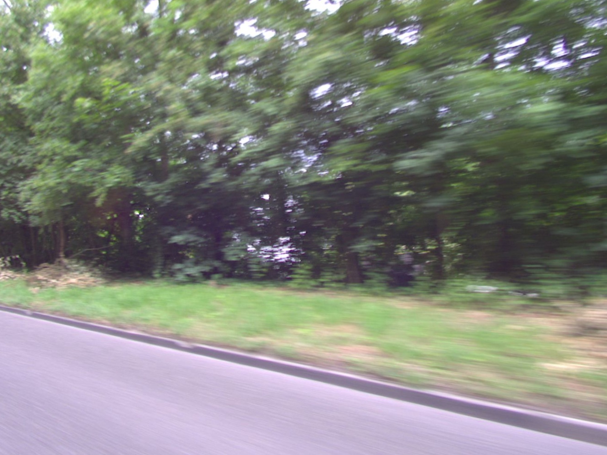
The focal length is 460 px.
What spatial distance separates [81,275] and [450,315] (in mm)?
9170

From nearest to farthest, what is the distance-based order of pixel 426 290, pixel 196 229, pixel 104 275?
pixel 426 290 → pixel 196 229 → pixel 104 275

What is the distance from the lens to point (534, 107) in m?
6.24

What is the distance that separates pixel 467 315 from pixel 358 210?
5.27 m

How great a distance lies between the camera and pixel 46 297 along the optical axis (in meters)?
9.80

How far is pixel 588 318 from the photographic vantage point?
585cm

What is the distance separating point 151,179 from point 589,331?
901 cm

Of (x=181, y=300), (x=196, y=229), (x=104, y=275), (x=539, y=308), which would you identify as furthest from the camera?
(x=104, y=275)

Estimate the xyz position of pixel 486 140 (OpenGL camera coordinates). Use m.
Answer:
(2.52, 1.18, -6.76)

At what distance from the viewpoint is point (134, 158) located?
939 cm

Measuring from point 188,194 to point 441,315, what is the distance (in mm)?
6887

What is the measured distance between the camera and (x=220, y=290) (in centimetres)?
919

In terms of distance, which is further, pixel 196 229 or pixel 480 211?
pixel 196 229

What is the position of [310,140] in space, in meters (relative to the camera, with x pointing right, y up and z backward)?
(0.12, 1.57, -8.62)

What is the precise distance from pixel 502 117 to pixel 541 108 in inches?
47.3

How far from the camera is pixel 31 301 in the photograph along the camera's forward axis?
9.56 m

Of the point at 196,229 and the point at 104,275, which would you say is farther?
the point at 104,275

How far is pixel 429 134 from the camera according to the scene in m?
8.21

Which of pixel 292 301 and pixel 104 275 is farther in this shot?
pixel 104 275

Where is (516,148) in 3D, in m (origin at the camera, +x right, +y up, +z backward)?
(3.06, 1.12, -7.12)

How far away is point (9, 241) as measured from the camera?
22339 mm

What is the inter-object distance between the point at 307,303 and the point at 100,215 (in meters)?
9.00

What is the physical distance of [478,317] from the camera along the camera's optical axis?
6531 mm
